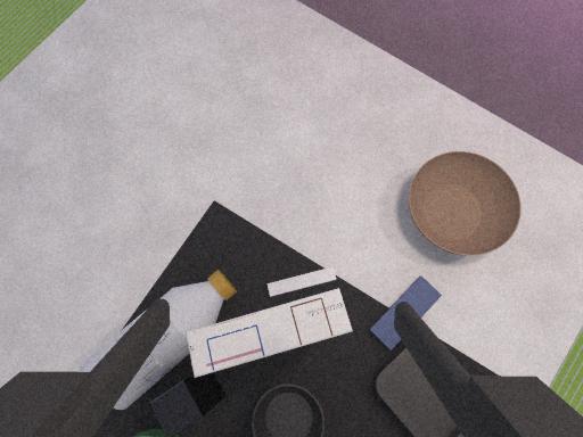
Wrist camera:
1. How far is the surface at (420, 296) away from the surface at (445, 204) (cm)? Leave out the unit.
10.9
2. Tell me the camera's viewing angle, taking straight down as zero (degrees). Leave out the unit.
16
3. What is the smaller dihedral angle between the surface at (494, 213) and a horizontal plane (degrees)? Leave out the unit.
48
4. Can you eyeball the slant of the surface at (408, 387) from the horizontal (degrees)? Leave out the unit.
0
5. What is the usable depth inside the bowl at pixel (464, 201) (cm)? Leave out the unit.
3.6
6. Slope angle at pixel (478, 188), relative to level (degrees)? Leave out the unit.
44
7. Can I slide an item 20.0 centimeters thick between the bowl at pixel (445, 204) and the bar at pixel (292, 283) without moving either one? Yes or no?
no
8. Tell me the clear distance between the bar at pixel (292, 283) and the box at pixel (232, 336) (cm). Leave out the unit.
2.4
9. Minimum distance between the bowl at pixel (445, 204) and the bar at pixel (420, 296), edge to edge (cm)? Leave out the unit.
3.6
